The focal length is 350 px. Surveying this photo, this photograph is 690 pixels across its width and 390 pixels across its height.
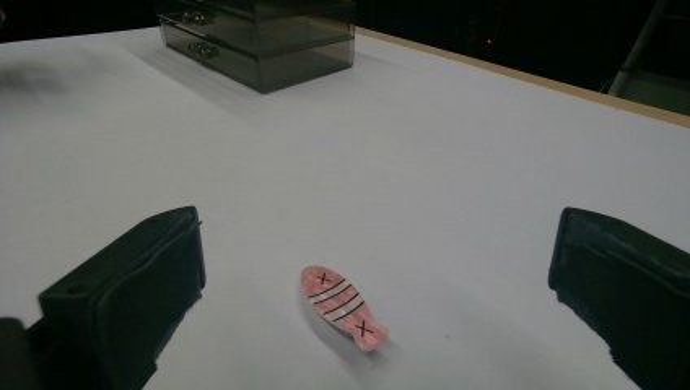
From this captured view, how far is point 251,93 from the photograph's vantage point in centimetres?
36.2

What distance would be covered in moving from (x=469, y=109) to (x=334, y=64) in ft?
0.530

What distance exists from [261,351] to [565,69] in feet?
6.359

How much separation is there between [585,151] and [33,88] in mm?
518

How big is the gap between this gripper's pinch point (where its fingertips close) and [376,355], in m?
0.067

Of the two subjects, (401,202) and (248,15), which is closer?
(401,202)

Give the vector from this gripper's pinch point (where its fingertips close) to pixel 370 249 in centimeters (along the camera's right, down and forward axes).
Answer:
(0.6, 2.1, 8.2)

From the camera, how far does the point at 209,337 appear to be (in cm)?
14.9

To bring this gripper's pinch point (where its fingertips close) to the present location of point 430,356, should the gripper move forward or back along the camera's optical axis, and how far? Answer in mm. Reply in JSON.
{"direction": "forward", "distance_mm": 34}

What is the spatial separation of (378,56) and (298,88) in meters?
0.164

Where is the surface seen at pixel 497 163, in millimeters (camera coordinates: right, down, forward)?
(119, -25, 272)

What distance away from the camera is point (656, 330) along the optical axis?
0.213 ft

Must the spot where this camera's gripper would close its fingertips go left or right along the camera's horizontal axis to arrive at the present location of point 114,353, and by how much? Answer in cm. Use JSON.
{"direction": "left", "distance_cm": 4.5}

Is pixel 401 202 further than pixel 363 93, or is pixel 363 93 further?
pixel 363 93

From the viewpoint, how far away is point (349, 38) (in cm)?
40.5

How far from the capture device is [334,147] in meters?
0.281

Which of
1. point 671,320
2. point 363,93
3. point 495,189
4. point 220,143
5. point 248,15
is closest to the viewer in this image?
point 671,320

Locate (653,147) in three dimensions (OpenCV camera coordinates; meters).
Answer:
(0.269, -0.043, 0.304)

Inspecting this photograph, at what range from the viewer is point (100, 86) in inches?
14.14

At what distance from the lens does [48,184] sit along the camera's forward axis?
228mm

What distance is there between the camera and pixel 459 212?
0.224 meters

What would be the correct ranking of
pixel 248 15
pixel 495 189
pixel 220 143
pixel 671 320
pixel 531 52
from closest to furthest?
pixel 671 320 < pixel 495 189 < pixel 220 143 < pixel 248 15 < pixel 531 52

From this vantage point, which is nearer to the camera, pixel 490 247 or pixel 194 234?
pixel 194 234

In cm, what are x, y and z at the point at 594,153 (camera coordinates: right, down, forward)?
(20.9, -3.5, 29.1)

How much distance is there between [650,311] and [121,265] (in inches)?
3.79

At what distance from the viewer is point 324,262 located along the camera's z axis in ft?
0.608

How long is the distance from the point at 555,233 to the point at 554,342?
7.8 cm
